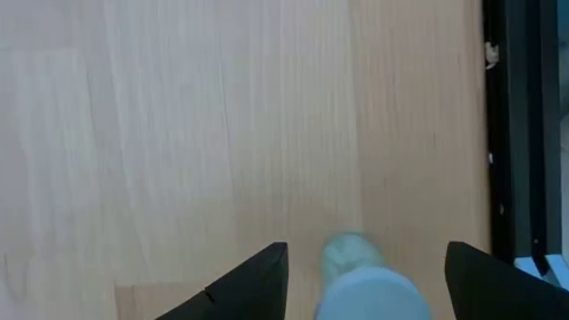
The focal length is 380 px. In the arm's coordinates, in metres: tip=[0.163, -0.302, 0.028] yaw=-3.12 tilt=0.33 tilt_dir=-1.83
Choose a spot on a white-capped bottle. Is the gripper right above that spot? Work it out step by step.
White-capped bottle: pixel (368, 317)
Where the gripper would land: (365, 262)
Error right in the picture ≈ -0.004 m
Error up in the picture ≈ -0.006 m
Picture right, in the arm's axes = (cos(yaw), sin(yaw)) = (cos(-3.12), sin(-3.12)) = (-1.000, -0.022)
Picture up, in the arm's axes = (-sin(yaw), cos(yaw)) = (0.022, -1.000)
Move = error right × picture right + error up × picture up = -0.004 × (-1.000, -0.022) + (-0.006) × (0.022, -1.000) = (0.004, 0.006) m
New position = tip + move = (0.163, -0.302) + (0.004, 0.006) = (0.167, -0.296) m
Length of the move = √(0.004² + 0.006²) = 0.007 m
Lined up (within 0.02 m)? 0.007 < 0.02, so yes
